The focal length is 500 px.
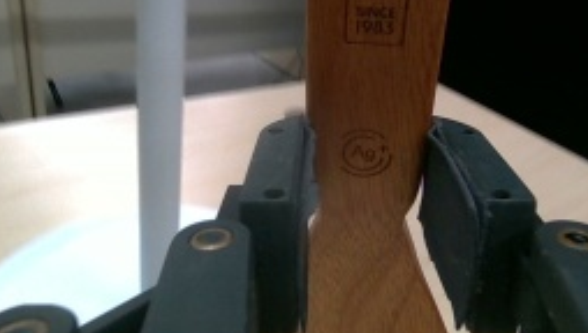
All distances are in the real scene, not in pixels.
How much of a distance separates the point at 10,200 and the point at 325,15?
0.354m

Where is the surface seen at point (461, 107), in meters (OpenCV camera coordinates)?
(0.211, -0.074, 0.617)

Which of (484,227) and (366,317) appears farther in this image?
(366,317)

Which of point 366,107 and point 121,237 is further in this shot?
point 121,237

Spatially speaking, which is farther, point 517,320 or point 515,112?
point 515,112

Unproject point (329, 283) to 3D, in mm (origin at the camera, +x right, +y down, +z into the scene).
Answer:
(8, 25, 111)

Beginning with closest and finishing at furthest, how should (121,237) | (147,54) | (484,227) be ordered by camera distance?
(484,227), (147,54), (121,237)

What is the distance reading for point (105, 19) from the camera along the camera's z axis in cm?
143.1

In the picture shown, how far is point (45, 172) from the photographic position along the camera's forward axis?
402 millimetres

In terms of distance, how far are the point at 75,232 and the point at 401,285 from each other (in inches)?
10.98

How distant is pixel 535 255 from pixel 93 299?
0.896 feet

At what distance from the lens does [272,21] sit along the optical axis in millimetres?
1770

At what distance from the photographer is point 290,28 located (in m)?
1.838

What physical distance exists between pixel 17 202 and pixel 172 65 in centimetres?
23.9

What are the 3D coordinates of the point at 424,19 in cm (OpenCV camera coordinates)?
(2.3, -2.6, 8.6)

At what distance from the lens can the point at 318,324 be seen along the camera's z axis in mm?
113

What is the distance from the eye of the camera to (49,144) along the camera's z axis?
434 millimetres

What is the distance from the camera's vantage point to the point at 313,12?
88mm

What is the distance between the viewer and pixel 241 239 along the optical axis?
71 mm

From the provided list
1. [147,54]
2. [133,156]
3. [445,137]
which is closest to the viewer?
[445,137]

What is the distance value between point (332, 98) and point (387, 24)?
1.7 centimetres

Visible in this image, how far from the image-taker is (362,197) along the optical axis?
0.104 metres

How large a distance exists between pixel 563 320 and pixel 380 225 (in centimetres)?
4.9
